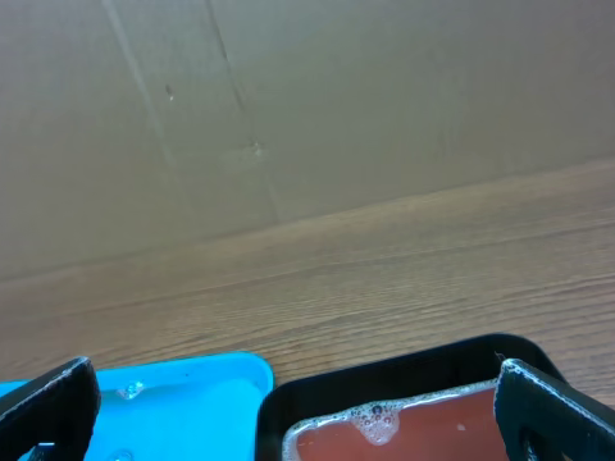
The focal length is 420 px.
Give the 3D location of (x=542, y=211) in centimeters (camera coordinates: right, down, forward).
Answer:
(26.9, -2.1, 48.2)

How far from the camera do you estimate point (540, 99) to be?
542 mm

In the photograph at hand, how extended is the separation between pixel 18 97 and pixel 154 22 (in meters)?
0.267

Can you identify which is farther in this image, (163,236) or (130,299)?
(163,236)

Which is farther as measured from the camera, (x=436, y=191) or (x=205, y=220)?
(x=205, y=220)

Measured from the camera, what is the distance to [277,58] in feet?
1.841

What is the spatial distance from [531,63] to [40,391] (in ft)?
1.992

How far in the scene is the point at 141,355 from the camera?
0.444m

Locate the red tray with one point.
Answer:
(292,410)

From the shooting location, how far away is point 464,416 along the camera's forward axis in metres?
0.274

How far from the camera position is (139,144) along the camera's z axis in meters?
0.641

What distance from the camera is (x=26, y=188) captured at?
70.4 centimetres

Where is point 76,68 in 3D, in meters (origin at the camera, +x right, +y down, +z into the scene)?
(-0.344, -0.241, 0.602)

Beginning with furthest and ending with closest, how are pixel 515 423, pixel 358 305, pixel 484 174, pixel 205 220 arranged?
pixel 205 220 > pixel 484 174 > pixel 358 305 > pixel 515 423

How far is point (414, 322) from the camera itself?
0.377 metres

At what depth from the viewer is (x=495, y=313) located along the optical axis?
360mm

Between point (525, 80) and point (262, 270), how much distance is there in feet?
1.365

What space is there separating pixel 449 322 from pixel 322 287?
5.83 inches
